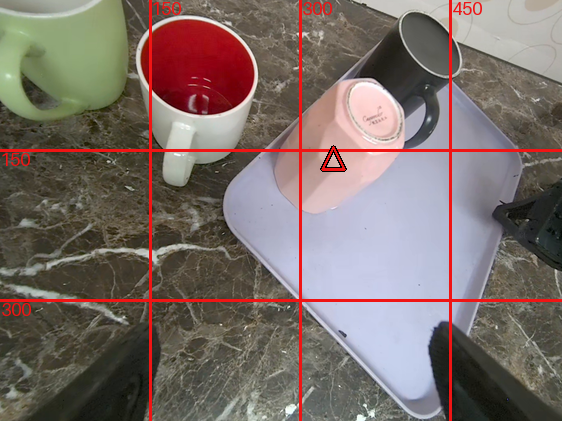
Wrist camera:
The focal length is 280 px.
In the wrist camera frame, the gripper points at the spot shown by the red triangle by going up.
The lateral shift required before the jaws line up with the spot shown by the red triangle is 0.032m right.
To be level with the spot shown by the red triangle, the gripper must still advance 0.127m.
